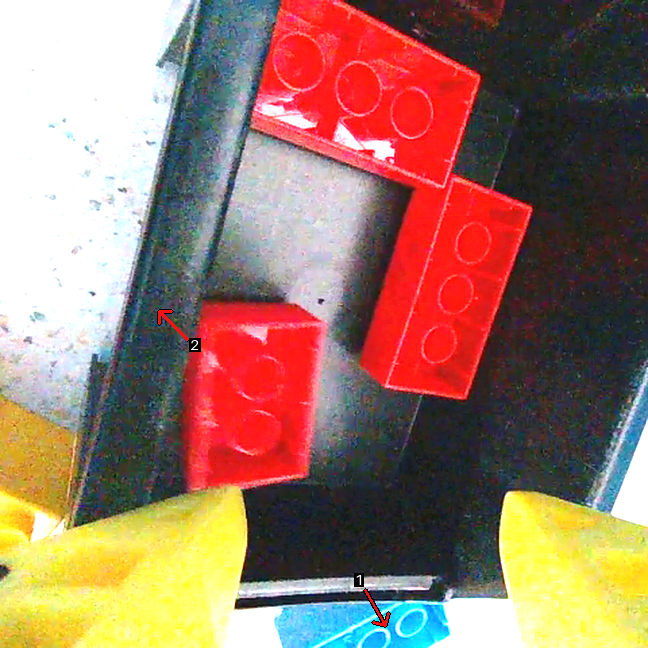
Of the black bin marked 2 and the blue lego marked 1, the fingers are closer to the black bin.
